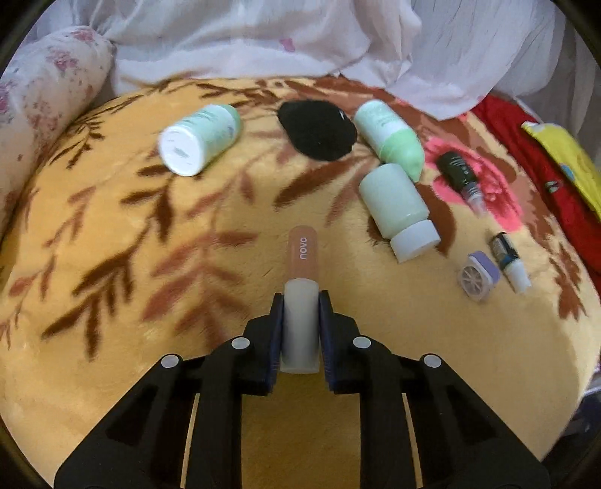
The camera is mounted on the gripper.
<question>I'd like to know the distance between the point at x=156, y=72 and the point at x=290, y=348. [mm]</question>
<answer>521 millimetres</answer>
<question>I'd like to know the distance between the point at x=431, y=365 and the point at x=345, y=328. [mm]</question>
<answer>39 millimetres</answer>
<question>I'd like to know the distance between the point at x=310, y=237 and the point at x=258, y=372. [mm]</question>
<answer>91 millimetres</answer>
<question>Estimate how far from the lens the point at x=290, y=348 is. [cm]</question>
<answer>10.4 centimetres</answer>
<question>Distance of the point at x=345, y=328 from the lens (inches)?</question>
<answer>3.5 inches</answer>
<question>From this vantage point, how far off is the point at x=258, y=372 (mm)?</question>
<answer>66 millimetres</answer>
